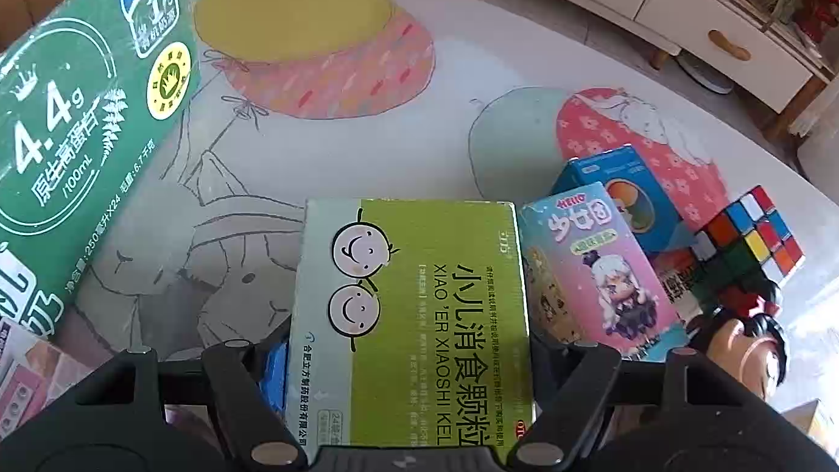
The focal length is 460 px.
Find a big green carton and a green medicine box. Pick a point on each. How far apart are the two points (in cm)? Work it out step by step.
Big green carton: pixel (58, 144), depth ~ 11.9 cm
Green medicine box: pixel (417, 320), depth ~ 10.9 cm
Offset in the image plane ~ 13.1 cm
Depth offset = 11.9 - 10.9 = 1.0 cm
Straight-line distance = sqrt(offset in the image plane**2 + depth offset**2) = sqrt(13.1**2 + 1.0**2) = 13.1 cm
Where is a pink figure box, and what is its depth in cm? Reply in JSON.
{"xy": [594, 271], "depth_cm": 15.6}
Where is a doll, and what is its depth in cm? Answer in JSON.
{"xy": [746, 345], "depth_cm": 13.7}
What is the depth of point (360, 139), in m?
0.22
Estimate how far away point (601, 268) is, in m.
0.16
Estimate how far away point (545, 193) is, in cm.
21.8
